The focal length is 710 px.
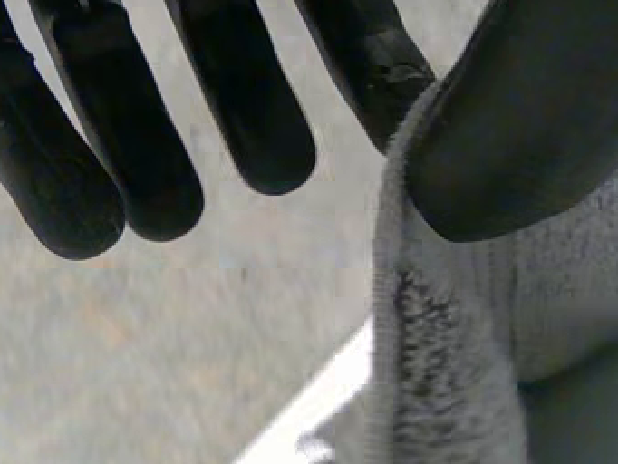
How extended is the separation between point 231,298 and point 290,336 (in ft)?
0.190

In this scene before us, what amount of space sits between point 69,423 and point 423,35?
43.6 centimetres

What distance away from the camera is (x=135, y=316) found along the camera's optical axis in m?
0.542

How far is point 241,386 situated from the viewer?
0.561 meters

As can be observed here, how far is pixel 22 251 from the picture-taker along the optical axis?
0.523 m

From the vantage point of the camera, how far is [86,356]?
530 millimetres

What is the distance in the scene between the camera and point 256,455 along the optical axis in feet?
1.730

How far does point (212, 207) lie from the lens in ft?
1.858

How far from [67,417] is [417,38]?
1.403 ft

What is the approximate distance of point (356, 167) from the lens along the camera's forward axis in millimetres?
604

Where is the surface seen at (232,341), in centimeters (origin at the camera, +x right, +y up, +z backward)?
(-6.1, -8.7, -56.2)

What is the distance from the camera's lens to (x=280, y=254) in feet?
1.899

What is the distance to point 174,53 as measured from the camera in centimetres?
56.8

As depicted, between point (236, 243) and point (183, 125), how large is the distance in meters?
0.103

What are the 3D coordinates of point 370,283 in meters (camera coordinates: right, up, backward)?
(0.051, -0.043, -0.598)

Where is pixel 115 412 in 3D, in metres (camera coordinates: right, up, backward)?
(-0.148, -0.137, -0.532)
